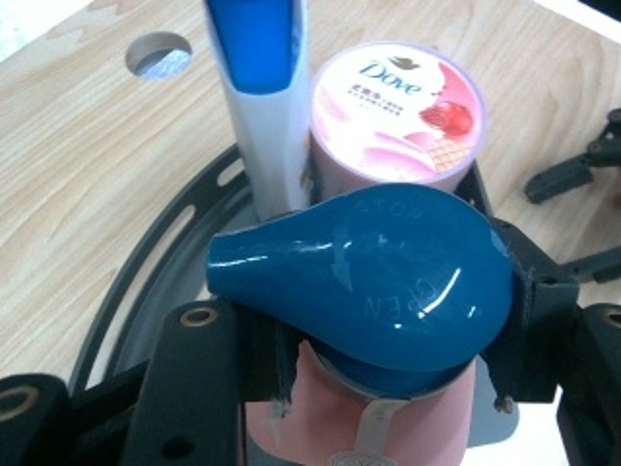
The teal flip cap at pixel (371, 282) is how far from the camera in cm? 7.5 cm.
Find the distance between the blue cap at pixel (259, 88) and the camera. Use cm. 14.7 cm.
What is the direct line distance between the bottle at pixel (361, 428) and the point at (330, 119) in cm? 15.6 cm.
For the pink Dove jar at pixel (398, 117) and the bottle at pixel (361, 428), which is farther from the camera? The pink Dove jar.
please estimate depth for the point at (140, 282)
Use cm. 25.2 cm.
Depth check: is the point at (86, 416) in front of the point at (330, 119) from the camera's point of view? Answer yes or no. Yes.
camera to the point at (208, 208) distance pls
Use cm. 27.0 cm.
